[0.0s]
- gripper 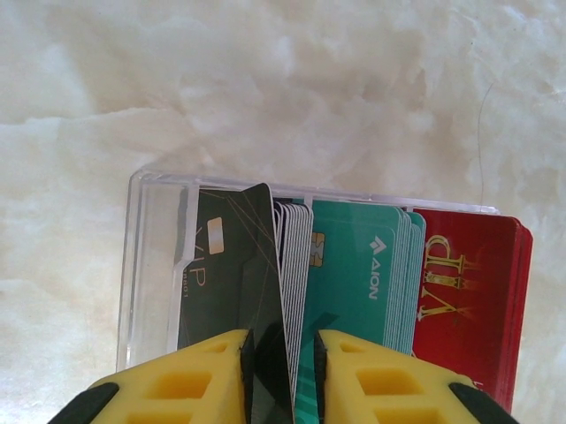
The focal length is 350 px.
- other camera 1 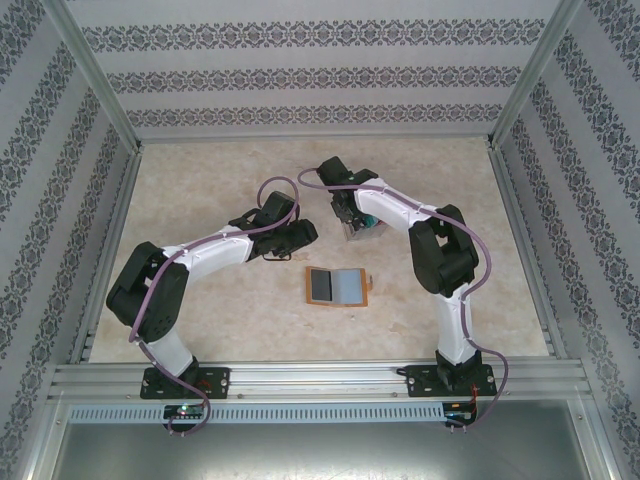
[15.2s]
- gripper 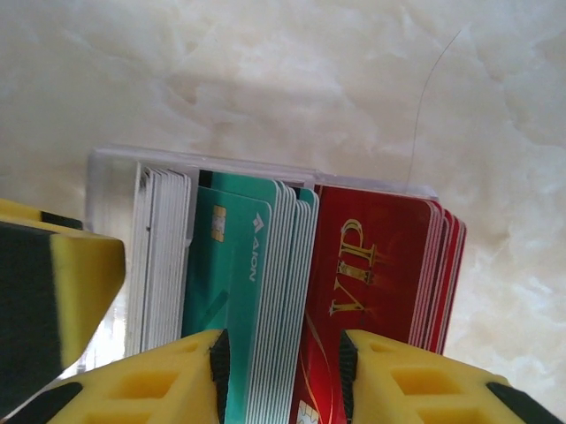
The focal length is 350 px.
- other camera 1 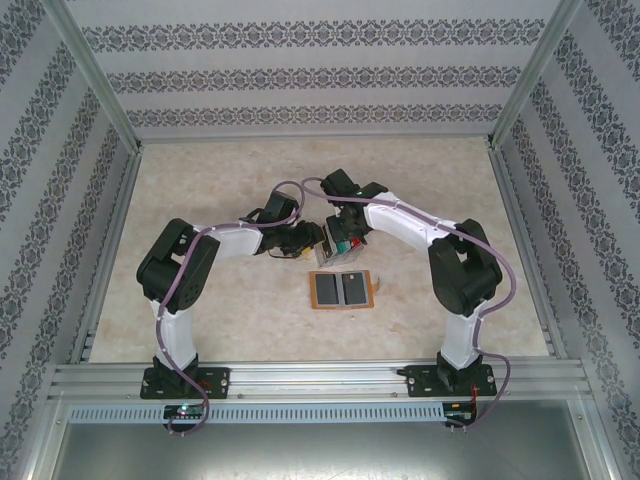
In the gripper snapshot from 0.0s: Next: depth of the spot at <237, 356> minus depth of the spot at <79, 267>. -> About -5.4 cm.
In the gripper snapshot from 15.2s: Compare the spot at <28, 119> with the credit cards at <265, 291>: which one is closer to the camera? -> The credit cards at <265, 291>, by the look of it.
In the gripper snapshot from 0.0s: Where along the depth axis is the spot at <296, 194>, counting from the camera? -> I'd say 15.8 cm.
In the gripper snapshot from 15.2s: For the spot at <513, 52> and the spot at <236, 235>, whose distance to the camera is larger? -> The spot at <513, 52> is deeper.
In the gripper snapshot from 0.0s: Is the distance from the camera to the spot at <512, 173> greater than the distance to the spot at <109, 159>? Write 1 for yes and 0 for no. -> 1
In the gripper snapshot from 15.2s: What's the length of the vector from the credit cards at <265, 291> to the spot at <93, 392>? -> Best guess: 4.1 cm.
